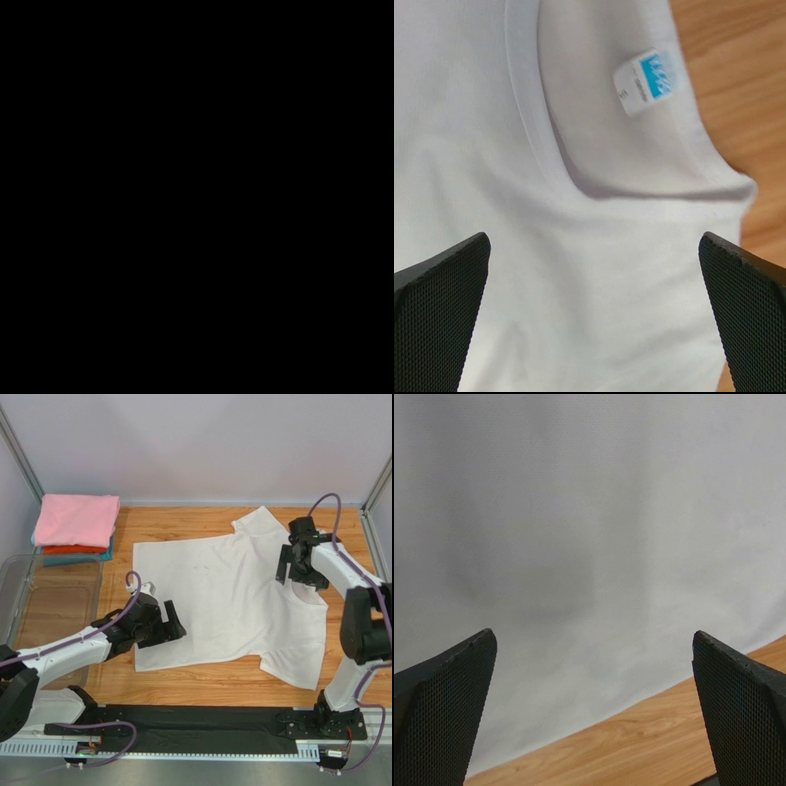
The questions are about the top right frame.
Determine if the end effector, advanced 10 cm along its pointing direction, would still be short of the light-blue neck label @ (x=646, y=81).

No

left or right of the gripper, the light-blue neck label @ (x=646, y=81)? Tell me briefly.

The light-blue neck label @ (x=646, y=81) lies to the gripper's right.

